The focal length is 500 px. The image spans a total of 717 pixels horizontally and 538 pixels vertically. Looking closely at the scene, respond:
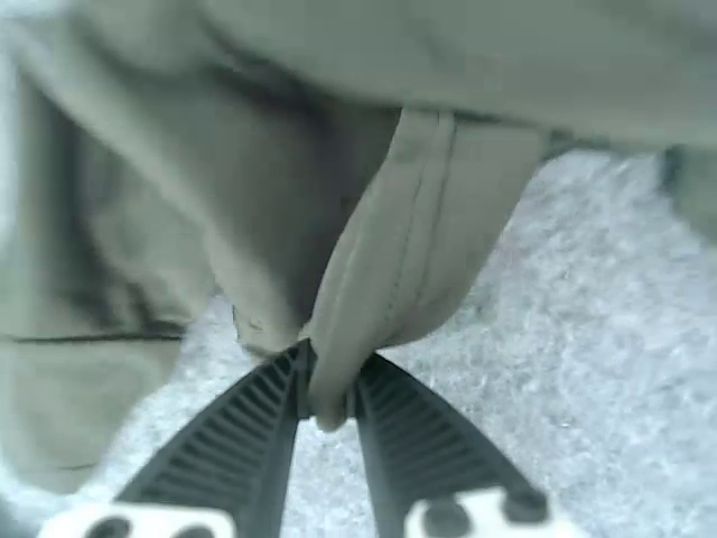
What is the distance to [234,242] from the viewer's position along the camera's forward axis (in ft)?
0.539

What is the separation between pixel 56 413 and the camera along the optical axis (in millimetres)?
188

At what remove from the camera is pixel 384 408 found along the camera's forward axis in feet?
0.344

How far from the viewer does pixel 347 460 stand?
23.3 centimetres

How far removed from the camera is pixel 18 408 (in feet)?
0.602

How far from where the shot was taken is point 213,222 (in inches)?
6.36

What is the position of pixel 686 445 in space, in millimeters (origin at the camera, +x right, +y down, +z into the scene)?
(147, 78, 225)

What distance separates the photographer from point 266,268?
6.68 inches

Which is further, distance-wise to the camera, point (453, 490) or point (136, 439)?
point (136, 439)

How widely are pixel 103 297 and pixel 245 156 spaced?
73 mm

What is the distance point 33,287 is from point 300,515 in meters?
0.155

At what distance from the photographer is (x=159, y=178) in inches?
6.20

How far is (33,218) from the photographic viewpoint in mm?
165

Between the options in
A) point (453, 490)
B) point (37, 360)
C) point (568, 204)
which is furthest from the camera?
point (568, 204)

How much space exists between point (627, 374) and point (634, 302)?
33 mm

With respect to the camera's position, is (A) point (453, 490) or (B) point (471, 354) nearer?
(A) point (453, 490)

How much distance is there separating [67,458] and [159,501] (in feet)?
0.506

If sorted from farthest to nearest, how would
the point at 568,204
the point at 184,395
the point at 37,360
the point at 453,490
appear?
the point at 184,395 → the point at 568,204 → the point at 37,360 → the point at 453,490

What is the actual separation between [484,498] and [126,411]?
0.172 metres

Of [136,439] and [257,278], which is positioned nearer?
[257,278]

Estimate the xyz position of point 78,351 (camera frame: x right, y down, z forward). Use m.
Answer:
(-0.096, 0.028, 0.176)

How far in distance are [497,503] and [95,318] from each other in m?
0.152

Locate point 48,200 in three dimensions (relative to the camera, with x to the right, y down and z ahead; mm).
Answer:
(-101, -23, 167)
